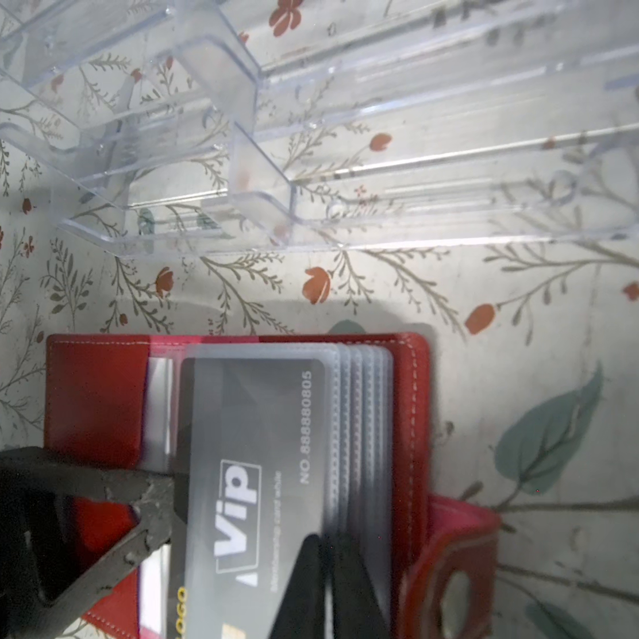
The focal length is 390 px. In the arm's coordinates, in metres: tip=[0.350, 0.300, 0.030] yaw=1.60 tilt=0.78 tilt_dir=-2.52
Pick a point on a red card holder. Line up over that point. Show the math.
Red card holder: at (437, 551)
Going straight down, the gripper lands at: (337, 559)
Gap right in the picture ≈ 0.025 m
Gap up in the picture ≈ 0.005 m
Picture right, in the arm's axes = (cos(yaw), sin(yaw)) = (cos(1.60), sin(1.60)) = (-0.029, 1.000)
Picture up, in the arm's axes = (-sin(yaw), cos(yaw)) = (-1.000, -0.029)
Move = gap right · picture right + gap up · picture up = 0.025 · (-0.029, 1.000) + 0.005 · (-1.000, -0.029) = (-0.006, 0.025) m
New position = tip + move = (0.350, 0.300) + (-0.006, 0.025) = (0.344, 0.325) m
Length of the move = √((-0.006)² + 0.025²) = 0.026 m
Lined up to begin with (within 0.02 m)? 0.026 ≥ 0.02, so no
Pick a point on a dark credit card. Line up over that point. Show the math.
Dark credit card: at (257, 424)
Going straight down, the gripper lands at: (337, 559)
Gap right in the picture ≈ -0.018 m
Gap up in the picture ≈ 0.030 m
Picture right, in the arm's axes = (cos(yaw), sin(yaw)) = (cos(1.60), sin(1.60)) = (-0.029, 1.000)
Picture up, in the arm's axes = (-sin(yaw), cos(yaw)) = (-1.000, -0.029)
Move = gap right · picture right + gap up · picture up = -0.018 · (-0.029, 1.000) + 0.030 · (-1.000, -0.029) = (-0.029, -0.019) m
New position = tip + move = (0.350, 0.300) + (-0.029, -0.019) = (0.321, 0.281) m
Length of the move = √((-0.029)² + (-0.019)²) = 0.035 m
Lined up to begin with (within 0.02 m)? 0.035 ≥ 0.02, so no
